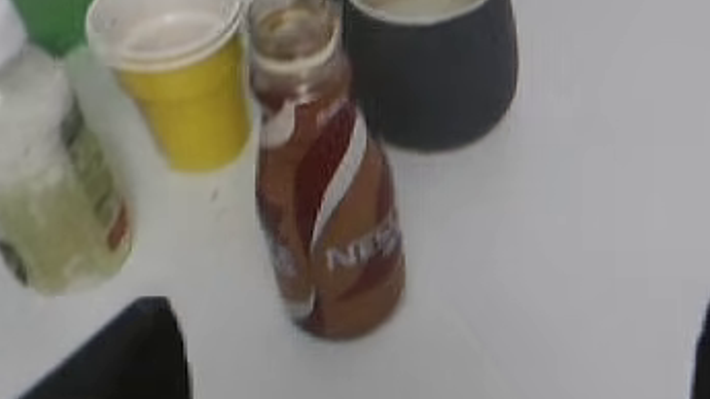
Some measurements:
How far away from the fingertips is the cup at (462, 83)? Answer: 0.357 meters.
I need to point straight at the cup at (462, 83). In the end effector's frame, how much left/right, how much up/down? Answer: Right 0.014 meters, then down 0.090 meters.
